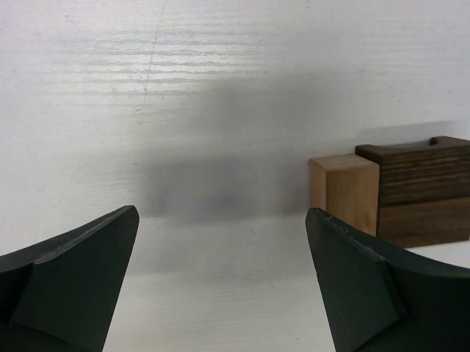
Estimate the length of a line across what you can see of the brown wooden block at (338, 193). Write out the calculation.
Real span ≈ 3.7 cm
Edge pixels: (310, 192), (377, 195)
Span in the image = √((377 − 310)² + (195 − 192)²) = 67 px
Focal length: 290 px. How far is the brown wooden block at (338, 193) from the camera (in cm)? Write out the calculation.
Depth = focal length × real span ÷ span in the image = 290 × 3.7 ÷ 67 = 16.0 cm
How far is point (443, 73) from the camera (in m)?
0.167
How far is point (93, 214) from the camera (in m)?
0.177
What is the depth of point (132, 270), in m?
0.190
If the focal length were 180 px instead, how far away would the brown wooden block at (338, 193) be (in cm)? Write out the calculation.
Depth = focal length × real span ÷ span in the image = 180 × 3.7 ÷ 67 = 9.9 cm
